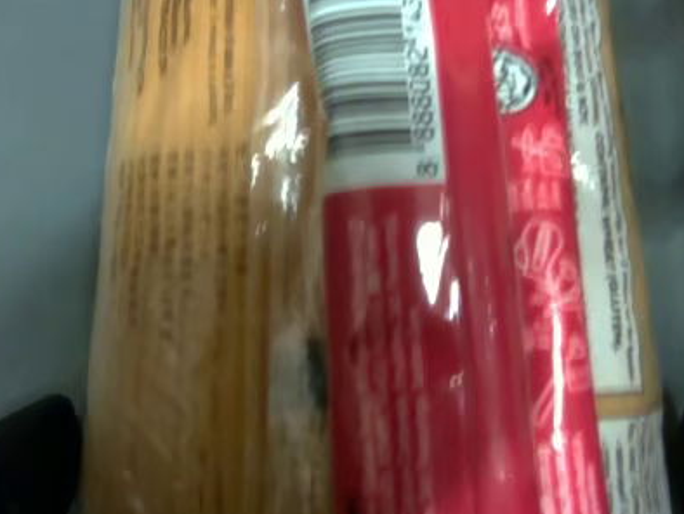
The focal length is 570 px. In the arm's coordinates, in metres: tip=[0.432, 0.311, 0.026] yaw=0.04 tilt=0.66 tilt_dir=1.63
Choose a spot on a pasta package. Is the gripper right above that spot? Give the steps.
Pasta package: pixel (205, 421)
Spot straight below the gripper: (362, 428)
Offset right in the image ≈ -0.019 m
Offset up in the image ≈ 0.004 m
Image right, in the arm's axes = (cos(yaw), sin(yaw)) = (cos(0.04), sin(0.04)) = (0.999, 0.040)
Image up, in the arm's axes = (-sin(yaw), cos(yaw)) = (-0.040, 0.999)
Move = offset right · image right + offset up · image up = -0.019 · (0.999, 0.040) + 0.004 · (-0.040, 0.999) = (-0.019, 0.003) m
Goal = tip + move = (0.432, 0.311) + (-0.019, 0.003) = (0.413, 0.314) m
Distance to move = √((-0.019)² + 0.003²) = 0.019 m
Lined up (within 0.02 m)? 0.019 < 0.02, so yes
